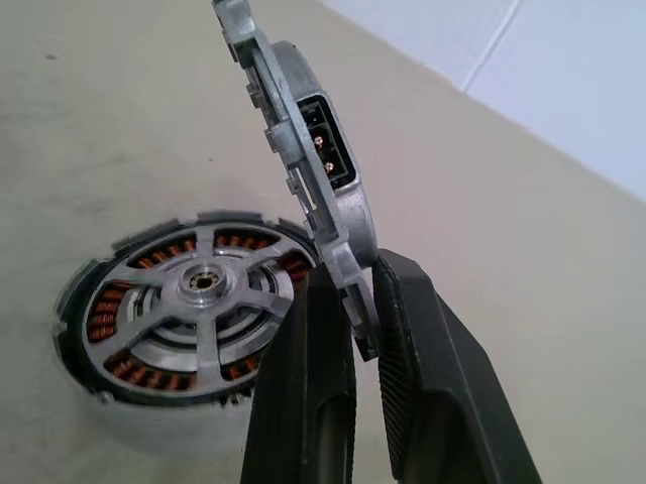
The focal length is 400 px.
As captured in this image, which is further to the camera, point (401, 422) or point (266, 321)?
point (266, 321)

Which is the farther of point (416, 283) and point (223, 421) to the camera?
point (223, 421)

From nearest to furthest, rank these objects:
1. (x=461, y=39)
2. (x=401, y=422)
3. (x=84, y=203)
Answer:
(x=401, y=422) → (x=84, y=203) → (x=461, y=39)

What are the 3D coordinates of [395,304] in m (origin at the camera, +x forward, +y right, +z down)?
(0.071, 0.014, 0.011)

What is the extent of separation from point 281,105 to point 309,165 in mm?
13

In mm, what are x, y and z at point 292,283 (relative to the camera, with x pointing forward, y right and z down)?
(136, -9, 15)

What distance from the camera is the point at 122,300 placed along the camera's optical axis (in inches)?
5.05

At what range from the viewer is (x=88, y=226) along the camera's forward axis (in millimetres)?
171

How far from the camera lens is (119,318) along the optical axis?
124 mm

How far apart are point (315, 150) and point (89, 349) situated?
0.10m

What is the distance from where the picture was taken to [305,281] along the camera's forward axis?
8.1cm

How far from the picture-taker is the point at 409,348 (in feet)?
0.21

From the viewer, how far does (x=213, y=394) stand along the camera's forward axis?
0.11m

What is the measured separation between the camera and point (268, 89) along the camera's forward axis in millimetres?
76

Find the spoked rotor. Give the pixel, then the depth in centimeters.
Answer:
[203,287], 13.6 centimeters

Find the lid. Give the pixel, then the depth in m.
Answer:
(298, 151), 0.075 m

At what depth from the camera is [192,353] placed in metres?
0.12

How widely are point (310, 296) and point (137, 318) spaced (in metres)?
0.08

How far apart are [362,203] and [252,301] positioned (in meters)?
0.07
